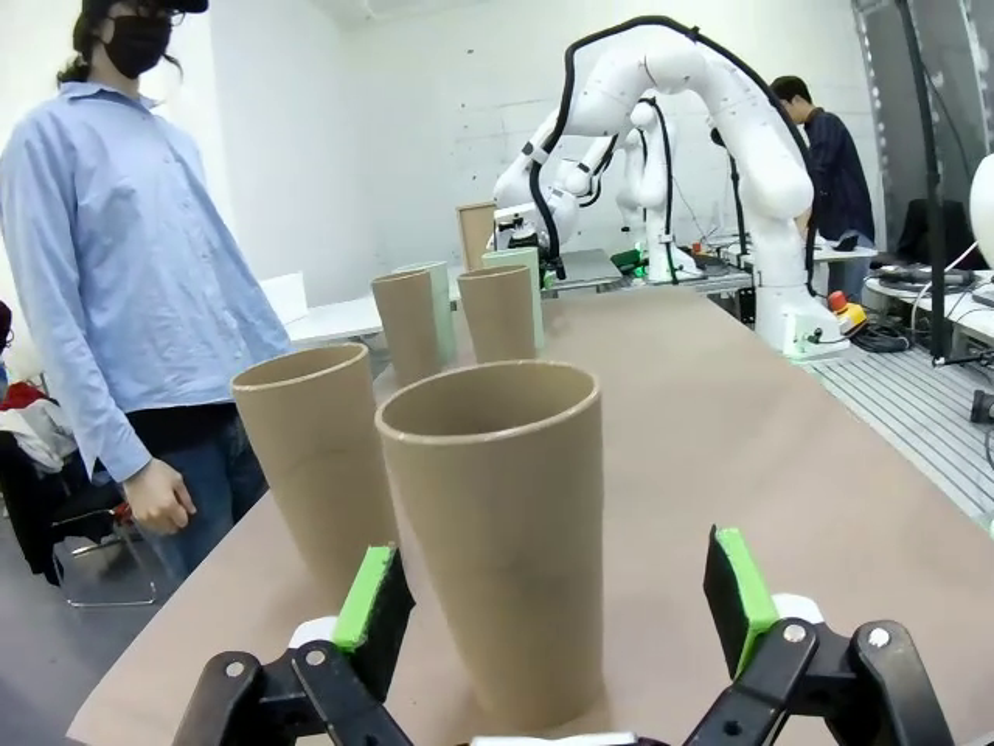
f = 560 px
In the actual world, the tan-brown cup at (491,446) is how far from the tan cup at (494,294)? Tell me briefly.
Approximately 45.1 centimeters.
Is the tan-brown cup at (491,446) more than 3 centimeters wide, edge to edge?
Yes
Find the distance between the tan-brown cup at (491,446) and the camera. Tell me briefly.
I'd estimate 18.5 centimeters.
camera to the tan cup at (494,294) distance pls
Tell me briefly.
Approximately 62.0 centimeters.
